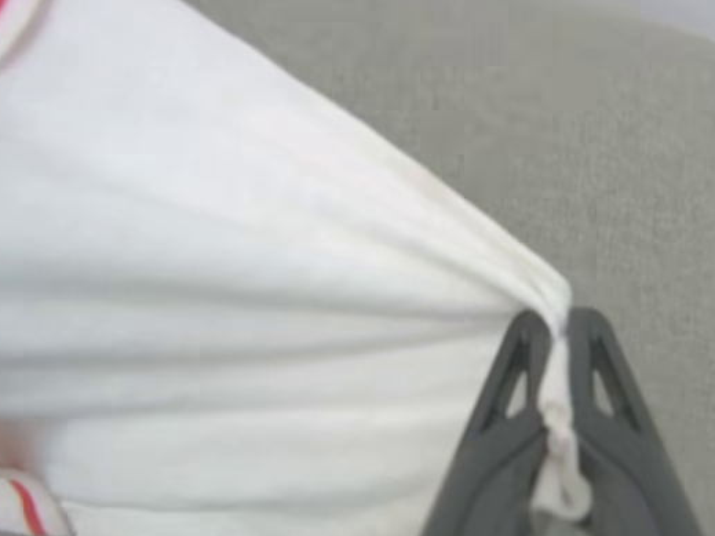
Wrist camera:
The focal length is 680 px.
- How much distance lies between the point at (x=471, y=164) and the point at (x=678, y=434), point to point?
A: 0.031 m
B: 0.088 m
C: 0.149 m
D: 0.052 m
- C
- What's the depth to the point at (x=363, y=90)?
A: 0.320 m
B: 0.642 m
- A
- How far away does the point at (x=623, y=153) sit from the point where this was shot?
A: 0.655 m
B: 0.315 m
C: 1.361 m
D: 2.828 m
- B
- Can you tell me which is farther away, the point at (x=678, y=434) or the point at (x=402, y=126)?
A: the point at (x=678, y=434)
B: the point at (x=402, y=126)
- B
- In this image, which is closer: the point at (x=594, y=255) or the point at (x=420, y=24)?
A: the point at (x=420, y=24)
B: the point at (x=594, y=255)
- B
